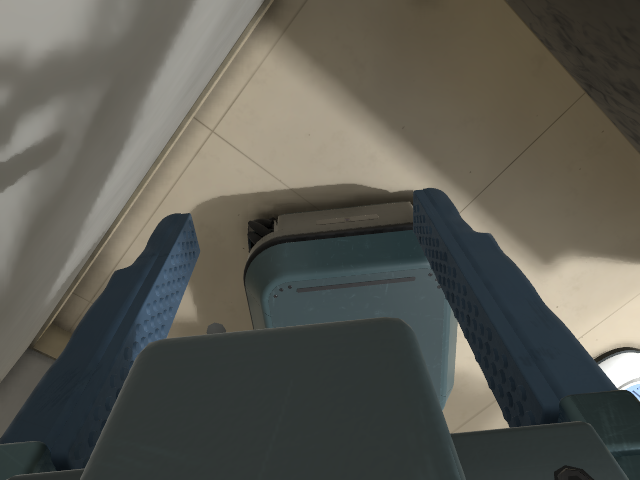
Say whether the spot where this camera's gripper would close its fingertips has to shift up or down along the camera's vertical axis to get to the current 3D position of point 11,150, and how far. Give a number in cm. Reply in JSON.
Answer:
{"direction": "up", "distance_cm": 2.4}

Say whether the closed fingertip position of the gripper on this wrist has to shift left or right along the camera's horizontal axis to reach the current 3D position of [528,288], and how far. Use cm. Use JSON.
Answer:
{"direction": "right", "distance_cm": 5.4}

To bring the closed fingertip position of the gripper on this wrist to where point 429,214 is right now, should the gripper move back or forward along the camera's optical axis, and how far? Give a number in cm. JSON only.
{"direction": "back", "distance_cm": 2.4}

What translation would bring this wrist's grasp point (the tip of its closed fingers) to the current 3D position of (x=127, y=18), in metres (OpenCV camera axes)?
(-0.069, -0.079, 0.007)

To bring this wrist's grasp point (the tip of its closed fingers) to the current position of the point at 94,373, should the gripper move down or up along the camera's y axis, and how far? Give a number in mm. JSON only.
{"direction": "down", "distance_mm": 35}

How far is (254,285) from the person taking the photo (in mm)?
955

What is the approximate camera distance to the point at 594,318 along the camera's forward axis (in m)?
1.327

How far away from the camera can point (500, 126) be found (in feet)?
3.428

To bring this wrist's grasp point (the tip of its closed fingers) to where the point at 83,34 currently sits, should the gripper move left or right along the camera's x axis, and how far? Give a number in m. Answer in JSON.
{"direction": "left", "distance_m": 0.070}

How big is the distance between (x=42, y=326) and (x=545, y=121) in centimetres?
132.2

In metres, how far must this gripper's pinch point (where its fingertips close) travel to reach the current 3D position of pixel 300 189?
0.938

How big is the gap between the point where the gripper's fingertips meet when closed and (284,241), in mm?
792

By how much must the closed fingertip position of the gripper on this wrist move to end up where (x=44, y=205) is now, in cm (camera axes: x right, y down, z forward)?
(-15.1, -1.3, 8.8)

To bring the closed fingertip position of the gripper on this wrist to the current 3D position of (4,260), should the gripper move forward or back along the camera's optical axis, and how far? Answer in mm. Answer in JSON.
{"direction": "forward", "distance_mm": 86}

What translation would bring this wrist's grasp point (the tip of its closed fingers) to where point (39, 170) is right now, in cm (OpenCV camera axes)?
(-11.9, -2.4, 3.2)

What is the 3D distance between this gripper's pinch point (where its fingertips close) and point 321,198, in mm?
948

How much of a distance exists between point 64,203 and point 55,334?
1.116 m

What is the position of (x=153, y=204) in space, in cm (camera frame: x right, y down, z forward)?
(-40.7, -8.7, 110.1)

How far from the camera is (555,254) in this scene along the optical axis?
1217 mm

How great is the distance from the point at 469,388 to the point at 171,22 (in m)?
1.447
